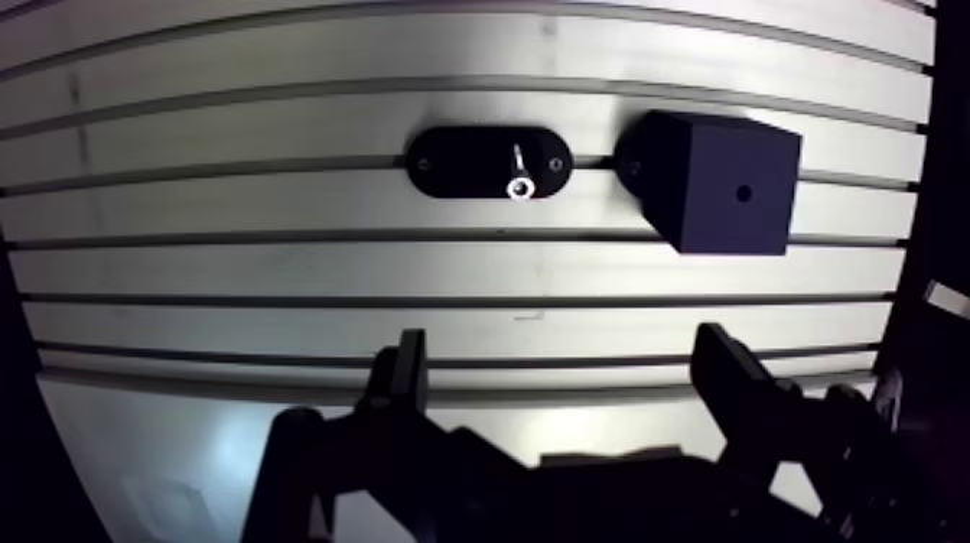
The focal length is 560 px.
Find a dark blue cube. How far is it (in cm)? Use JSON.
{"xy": [721, 181], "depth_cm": 28.2}
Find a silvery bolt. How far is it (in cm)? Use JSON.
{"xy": [521, 189], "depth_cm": 30.8}
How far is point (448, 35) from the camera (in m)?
0.320
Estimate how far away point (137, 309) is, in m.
0.395
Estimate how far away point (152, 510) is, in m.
0.468
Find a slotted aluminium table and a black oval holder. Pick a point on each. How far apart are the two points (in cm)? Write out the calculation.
Slotted aluminium table: at (289, 275), depth ~ 38.3 cm
Black oval holder: at (455, 163), depth ~ 33.5 cm
Offset across the image ~ 13.7 cm
Depth offset = 38.3 - 33.5 = 4.8 cm
Straight-line distance = sqrt(offset across the image**2 + depth offset**2) = sqrt(13.7**2 + 4.8**2) = 14.5 cm
